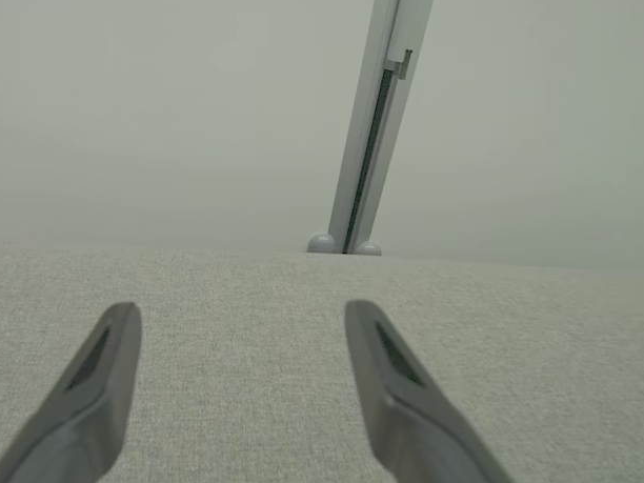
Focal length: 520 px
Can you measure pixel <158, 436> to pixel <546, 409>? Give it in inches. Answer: about 8 in
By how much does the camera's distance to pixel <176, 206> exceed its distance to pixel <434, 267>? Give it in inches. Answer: about 10 in
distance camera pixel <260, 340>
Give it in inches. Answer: about 12 in
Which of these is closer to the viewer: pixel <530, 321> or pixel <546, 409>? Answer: pixel <546, 409>
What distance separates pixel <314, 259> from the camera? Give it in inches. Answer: about 17 in
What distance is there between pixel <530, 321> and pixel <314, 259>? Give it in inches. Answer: about 7 in
